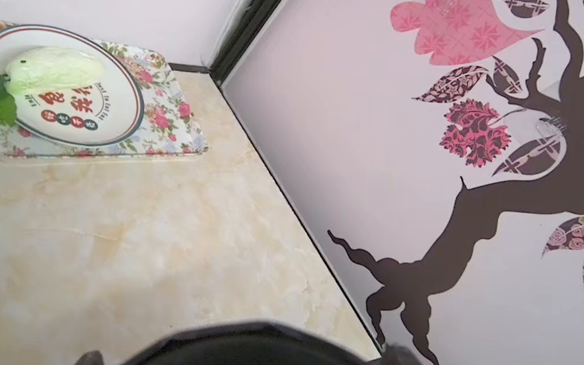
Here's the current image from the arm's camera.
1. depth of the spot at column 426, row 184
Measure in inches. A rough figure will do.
Approximately 25 in
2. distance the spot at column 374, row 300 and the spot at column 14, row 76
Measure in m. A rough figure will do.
Approximately 0.62 m
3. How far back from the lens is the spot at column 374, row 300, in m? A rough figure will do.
Approximately 0.72 m
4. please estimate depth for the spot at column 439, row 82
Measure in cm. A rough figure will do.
Approximately 62 cm
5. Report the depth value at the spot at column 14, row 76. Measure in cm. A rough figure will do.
Approximately 40 cm
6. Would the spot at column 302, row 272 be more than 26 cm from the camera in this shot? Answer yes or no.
Yes
